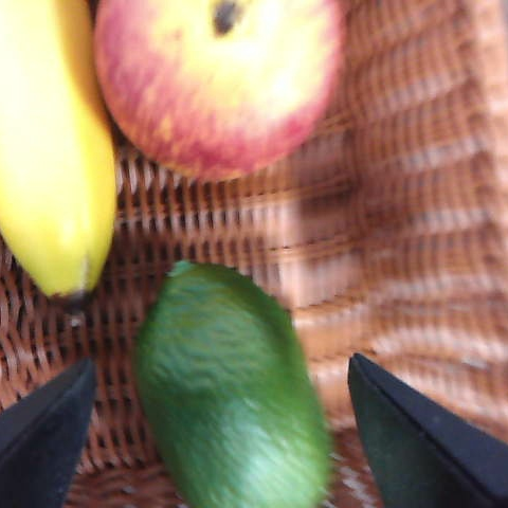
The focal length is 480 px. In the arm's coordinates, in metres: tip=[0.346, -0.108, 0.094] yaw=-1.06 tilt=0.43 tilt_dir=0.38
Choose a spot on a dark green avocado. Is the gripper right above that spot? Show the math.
Dark green avocado: at (231, 396)
Spot straight below the gripper: (225, 365)
Gap right in the image ≈ 0.002 m
Gap up in the image ≈ -0.008 m
Image right, in the arm's axes = (cos(yaw), sin(yaw)) = (cos(-1.06), sin(-1.06)) = (0.489, -0.872)
Image up, in the arm's axes = (-sin(yaw), cos(yaw)) = (0.872, 0.489)
Move = gap right × image right + gap up × image up = 0.002 × (0.489, -0.872) + (-0.008) × (0.872, 0.489) = (-0.006, -0.006) m
Goal = tip + move = (0.346, -0.108) + (-0.006, -0.006) = (0.340, -0.114) m
Distance to move = √((-0.006)² + (-0.006)²) = 0.008 m
Lined up (within 0.02 m)? 0.008 < 0.02, so yes
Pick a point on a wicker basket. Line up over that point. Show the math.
Wicker basket: at (406, 243)
Spot straight below the gripper: (225, 365)
Gap right in the image ≈ 0.065 m
Gap up in the image ≈ 0.036 m
Image right, in the arm's axes = (cos(yaw), sin(yaw)) = (cos(-1.06), sin(-1.06)) = (0.489, -0.872)
Image up, in the arm's axes = (-sin(yaw), cos(yaw)) = (0.872, 0.489)
Move = gap right × image right + gap up × image up = 0.065 × (0.489, -0.872) + 0.036 × (0.872, 0.489) = (0.063, -0.039) m
Goal = tip + move = (0.346, -0.108) + (0.063, -0.039) = (0.409, -0.147) m
Distance to move = √(0.063² + (-0.039)²) = 0.074 m
Lined up before moving (within 0.02 m)? 0.074 ≥ 0.02, so no
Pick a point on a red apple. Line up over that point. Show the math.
Red apple: at (216, 79)
Spot straight below the gripper: (225, 365)
Gap right in the image ≈ -0.002 m
Gap up in the image ≈ 0.072 m
Image right, in the arm's axes = (cos(yaw), sin(yaw)) = (cos(-1.06), sin(-1.06)) = (0.489, -0.872)
Image up, in the arm's axes = (-sin(yaw), cos(yaw)) = (0.872, 0.489)
Move = gap right × image right + gap up × image up = -0.002 × (0.489, -0.872) + 0.072 × (0.872, 0.489) = (0.062, 0.037) m
Goal = tip + move = (0.346, -0.108) + (0.062, 0.037) = (0.408, -0.071) m
Distance to move = √(0.062² + 0.037²) = 0.072 m
Lined up before moving (within 0.02 m)? 0.072 ≥ 0.02, so no
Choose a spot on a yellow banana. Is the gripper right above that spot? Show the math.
Yellow banana: at (35, 138)
Spot straight below the gripper: (225, 365)
Gap right in the image ≈ -0.053 m
Gap up in the image ≈ 0.064 m
Image right, in the arm's axes = (cos(yaw), sin(yaw)) = (cos(-1.06), sin(-1.06)) = (0.489, -0.872)
Image up, in the arm's axes = (-sin(yaw), cos(yaw)) = (0.872, 0.489)
Move = gap right × image right + gap up × image up = -0.053 × (0.489, -0.872) + 0.064 × (0.872, 0.489) = (0.030, 0.078) m
Goal = tip + move = (0.346, -0.108) + (0.030, 0.078) = (0.376, -0.030) m
Distance to move = √(0.030² + 0.078²) = 0.084 m
Lined up (within 0.02 m)? 0.084 ≥ 0.02, so no
